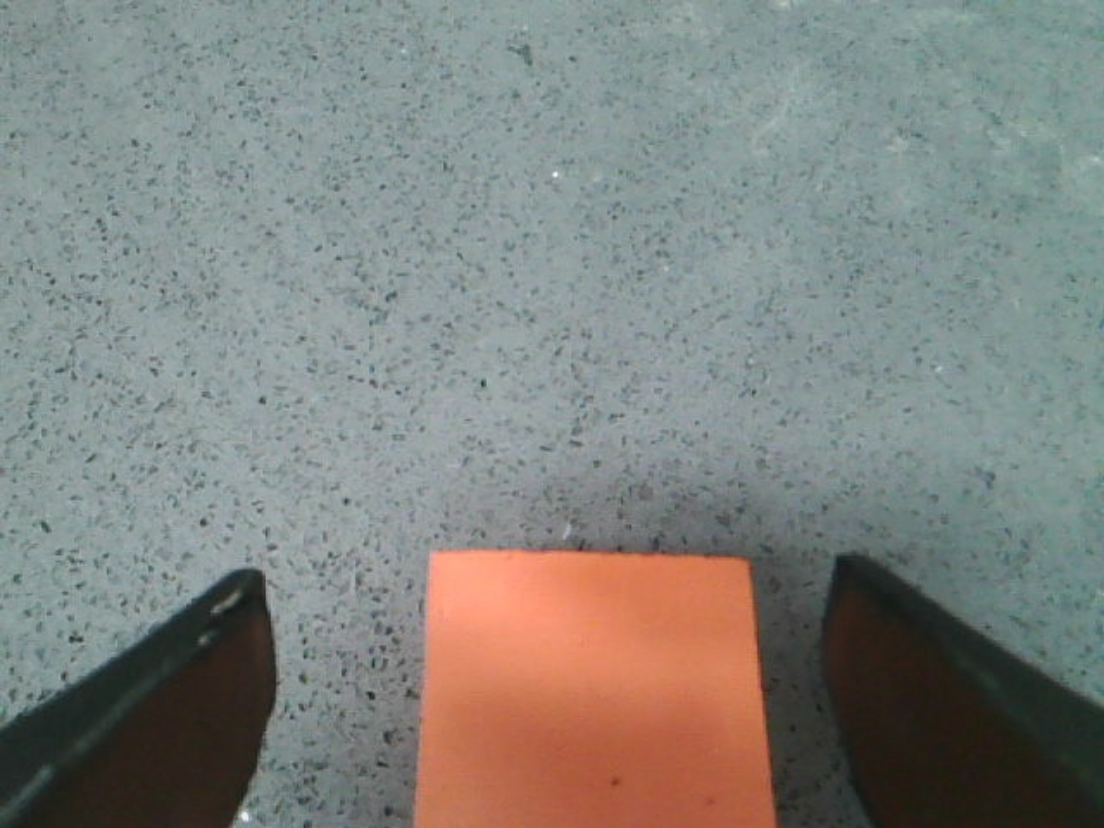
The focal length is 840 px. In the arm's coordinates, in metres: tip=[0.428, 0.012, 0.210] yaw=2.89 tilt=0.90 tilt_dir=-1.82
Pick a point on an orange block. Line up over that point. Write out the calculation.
Orange block: at (592, 699)
Going straight down, the gripper lands at: (565, 683)
Offset right in the image ≈ 0.005 m
Offset up in the image ≈ -0.003 m
Image right, in the arm's axes = (cos(yaw), sin(yaw)) = (cos(2.89), sin(2.89)) = (-0.969, 0.249)
Image up, in the arm's axes = (-sin(yaw), cos(yaw)) = (-0.249, -0.969)
Move = offset right × image right + offset up × image up = 0.005 × (-0.969, 0.249) + (-0.003) × (-0.249, -0.969) = (-0.004, 0.004) m
New position = tip + move = (0.428, 0.012) + (-0.004, 0.004) = (0.424, 0.016) m
Length of the move = √((-0.004)² + 0.004²) = 0.006 m
Lined up already (within 0.02 m)? 0.006 < 0.02, so yes
